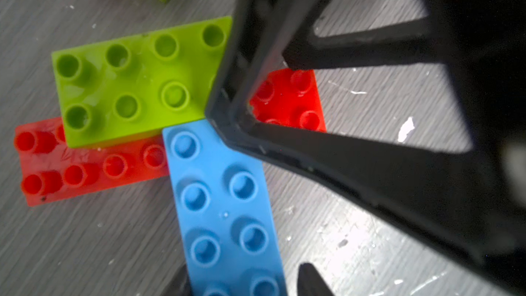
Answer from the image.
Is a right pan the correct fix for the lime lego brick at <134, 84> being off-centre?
no
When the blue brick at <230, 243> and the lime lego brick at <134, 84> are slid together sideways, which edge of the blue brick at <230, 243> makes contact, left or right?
left
